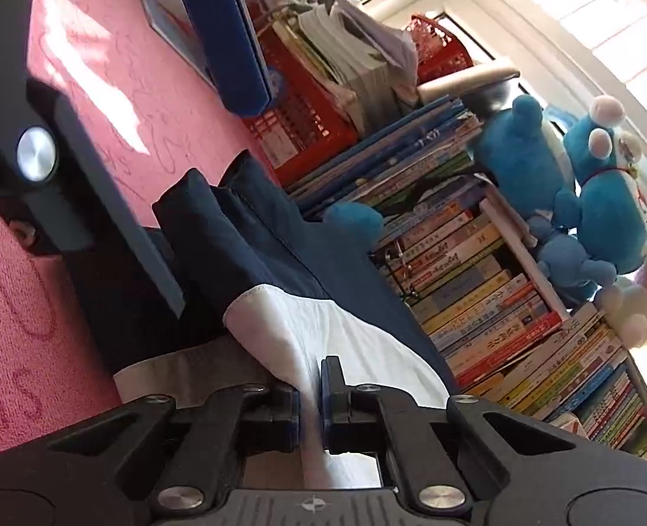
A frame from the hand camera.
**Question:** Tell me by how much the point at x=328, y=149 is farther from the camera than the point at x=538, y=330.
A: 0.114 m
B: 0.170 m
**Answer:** A

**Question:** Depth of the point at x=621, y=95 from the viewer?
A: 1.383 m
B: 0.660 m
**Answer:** B

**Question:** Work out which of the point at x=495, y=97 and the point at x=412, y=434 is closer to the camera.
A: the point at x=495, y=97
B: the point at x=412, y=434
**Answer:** B

